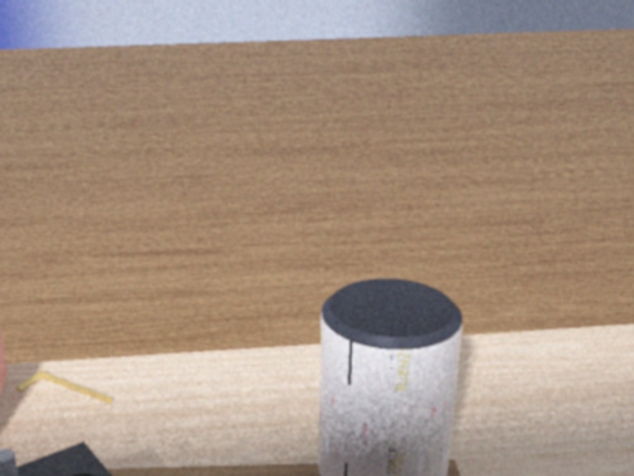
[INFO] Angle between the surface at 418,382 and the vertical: 0°
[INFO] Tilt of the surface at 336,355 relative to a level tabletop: 90°
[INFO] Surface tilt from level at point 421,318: 0°
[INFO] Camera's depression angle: 24°
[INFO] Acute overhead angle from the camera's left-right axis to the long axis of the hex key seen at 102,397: 29°
